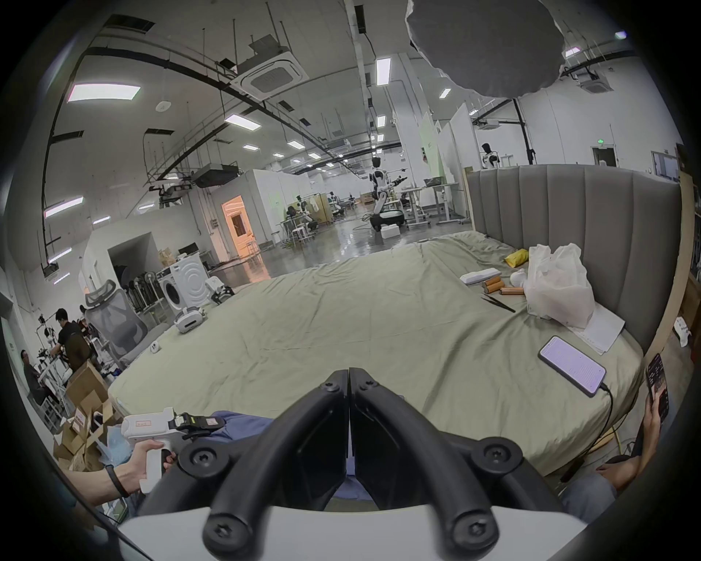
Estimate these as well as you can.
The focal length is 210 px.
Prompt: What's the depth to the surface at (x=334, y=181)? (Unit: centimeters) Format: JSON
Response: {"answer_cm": 698}

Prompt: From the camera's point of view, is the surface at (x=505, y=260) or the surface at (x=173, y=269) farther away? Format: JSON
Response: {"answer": "surface at (x=173, y=269)"}

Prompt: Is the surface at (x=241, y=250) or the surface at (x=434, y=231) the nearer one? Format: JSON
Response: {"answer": "surface at (x=434, y=231)"}

